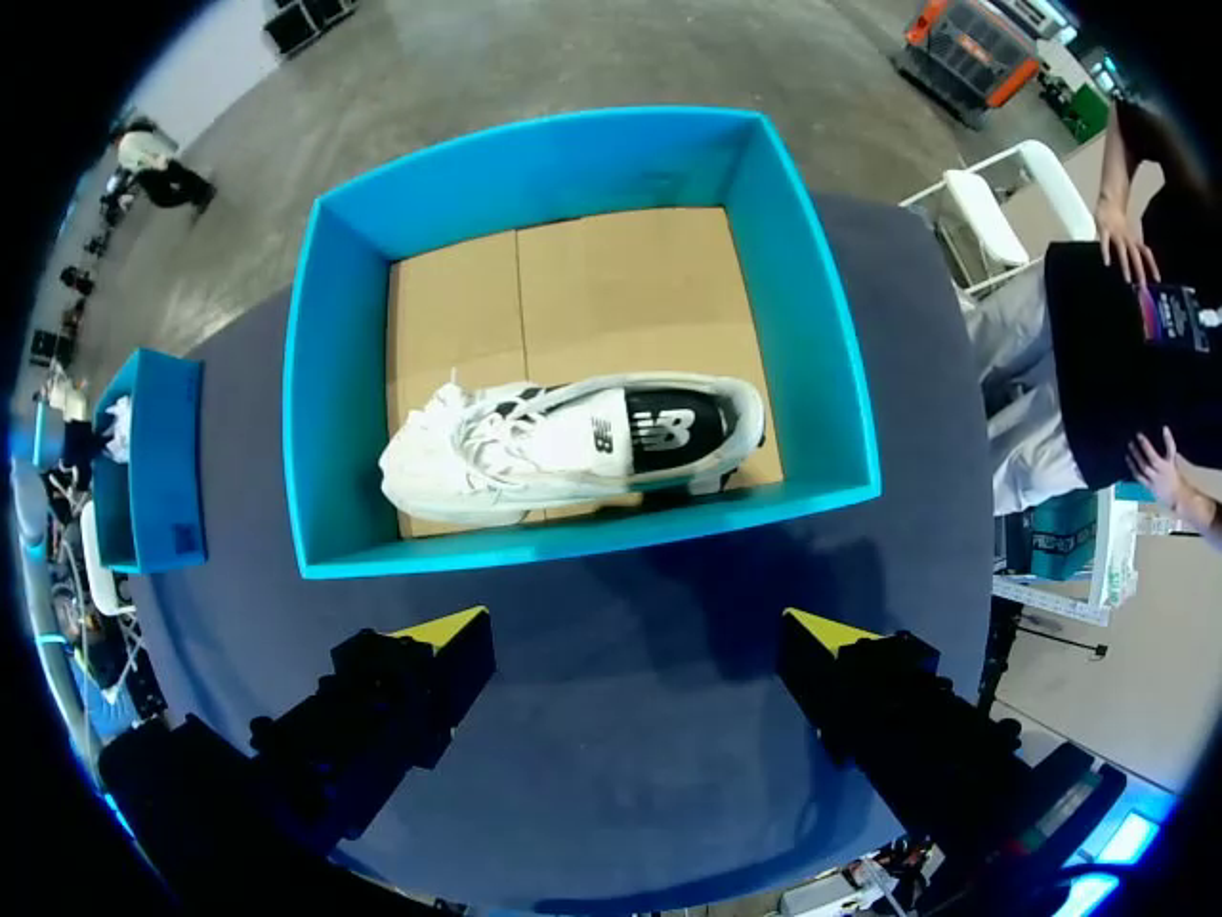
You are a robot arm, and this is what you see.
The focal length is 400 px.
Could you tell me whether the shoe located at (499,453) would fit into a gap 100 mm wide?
yes
